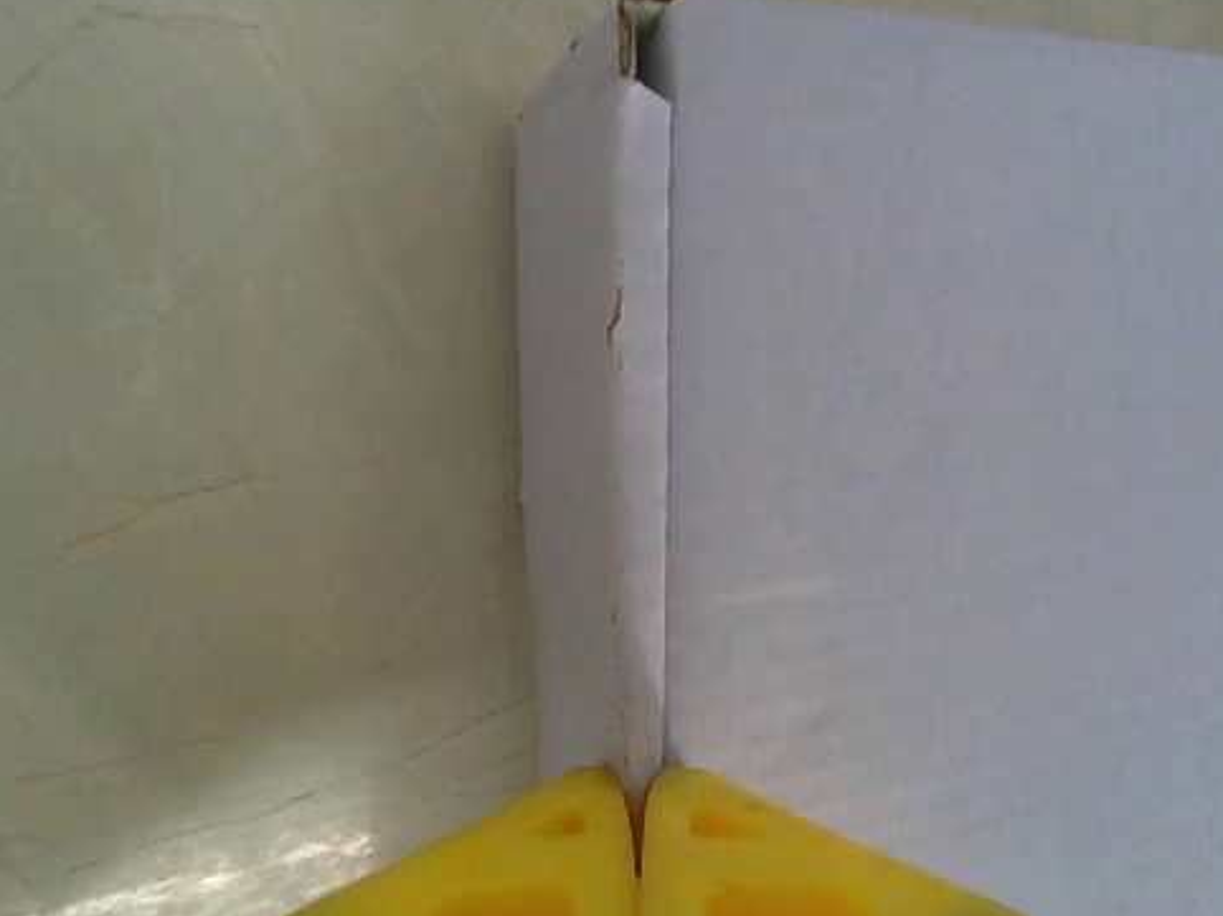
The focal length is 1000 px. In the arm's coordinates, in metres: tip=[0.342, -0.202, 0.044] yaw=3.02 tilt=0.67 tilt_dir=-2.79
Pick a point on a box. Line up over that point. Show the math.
Box: pixel (990, 376)
Spot straight below the gripper: (500, 729)
Error right in the image ≈ 0.041 m
Error up in the image ≈ 0.040 m
Image right, in the arm's axes = (cos(yaw), sin(yaw)) = (cos(3.02), sin(3.02)) = (-0.993, 0.121)
Image up, in the arm's axes = (-sin(yaw), cos(yaw)) = (-0.121, -0.993)
Move = error right × image right + error up × image up = 0.041 × (-0.993, 0.121) + 0.040 × (-0.121, -0.993) = (-0.046, -0.035) m
New position = tip + move = (0.342, -0.202) + (-0.046, -0.035) = (0.296, -0.237) m
Distance to move = √((-0.046)² + (-0.035)²) = 0.058 m
Already lined up (within 0.02 m)? 0.058 ≥ 0.02, so no
